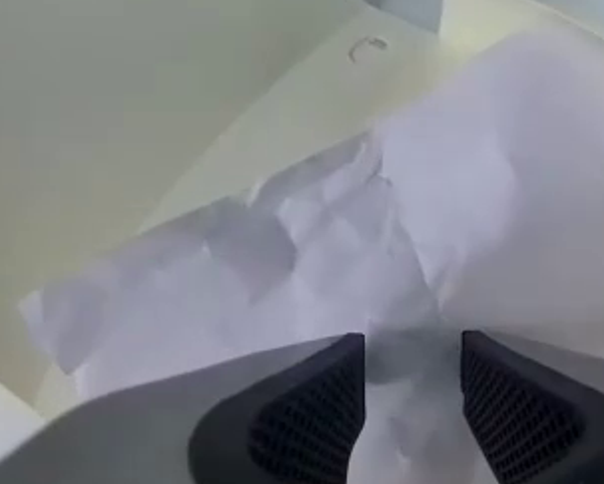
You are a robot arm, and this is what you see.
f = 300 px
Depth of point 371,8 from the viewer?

Roughly 16.8 centimetres from the viewpoint.

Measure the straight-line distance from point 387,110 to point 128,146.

My estimate is 13.2 centimetres.

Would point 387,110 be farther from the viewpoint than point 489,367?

Yes.

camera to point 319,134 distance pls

It's 14.7 centimetres away.

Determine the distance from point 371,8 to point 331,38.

Close to 4.2 centimetres.

